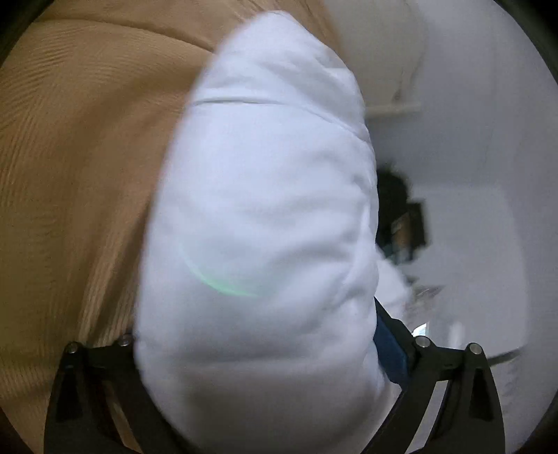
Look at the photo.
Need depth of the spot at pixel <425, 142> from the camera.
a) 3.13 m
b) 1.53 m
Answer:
b
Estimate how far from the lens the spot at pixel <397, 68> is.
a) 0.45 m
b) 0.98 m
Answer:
b
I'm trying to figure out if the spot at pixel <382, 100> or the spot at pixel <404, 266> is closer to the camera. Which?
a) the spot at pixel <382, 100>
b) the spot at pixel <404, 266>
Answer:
a
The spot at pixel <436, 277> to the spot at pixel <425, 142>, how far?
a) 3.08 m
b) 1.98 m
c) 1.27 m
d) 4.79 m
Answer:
c
